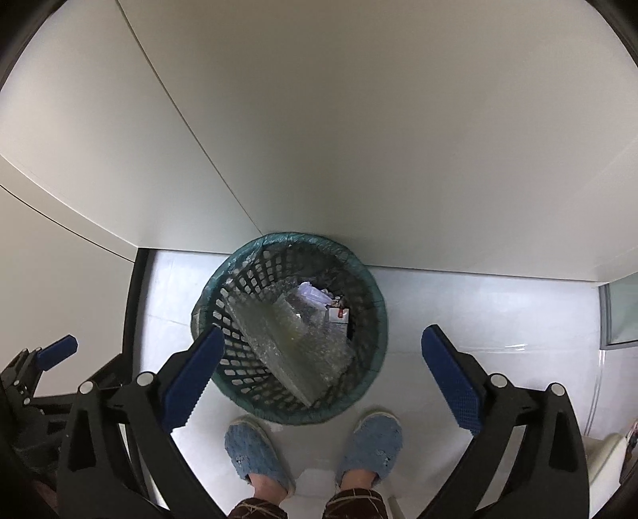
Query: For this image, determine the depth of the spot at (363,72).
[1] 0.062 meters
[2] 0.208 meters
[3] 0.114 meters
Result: 3
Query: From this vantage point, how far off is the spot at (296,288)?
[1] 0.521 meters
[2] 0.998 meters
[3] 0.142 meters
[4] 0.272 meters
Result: 1
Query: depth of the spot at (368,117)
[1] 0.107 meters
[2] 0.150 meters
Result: 2
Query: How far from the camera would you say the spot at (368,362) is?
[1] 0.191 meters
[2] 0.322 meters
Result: 2
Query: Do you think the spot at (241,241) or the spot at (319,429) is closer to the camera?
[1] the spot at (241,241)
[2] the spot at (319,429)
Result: 1
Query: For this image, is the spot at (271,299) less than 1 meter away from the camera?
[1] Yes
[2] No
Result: 1
